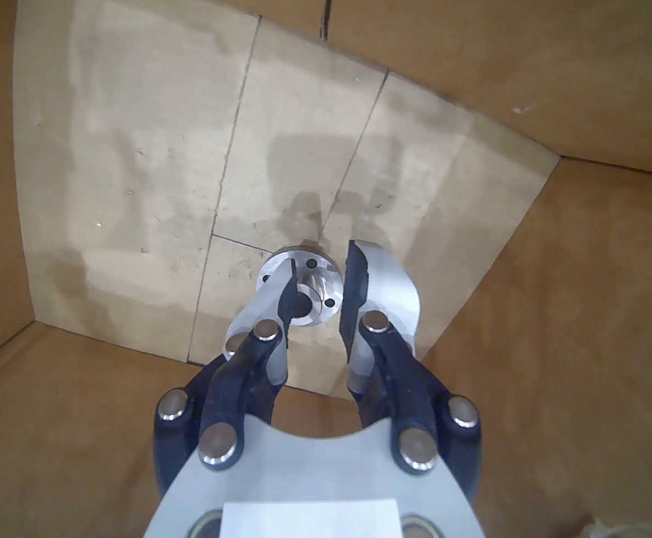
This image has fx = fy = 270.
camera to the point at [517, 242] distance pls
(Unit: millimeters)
153 millimeters
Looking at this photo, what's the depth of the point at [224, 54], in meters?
0.114 meters
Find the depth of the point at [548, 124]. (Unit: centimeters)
10.2 centimeters
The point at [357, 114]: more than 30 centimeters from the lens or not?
no
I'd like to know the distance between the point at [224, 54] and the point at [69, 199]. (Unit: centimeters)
11.7 centimeters
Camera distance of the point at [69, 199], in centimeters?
14.0 centimeters
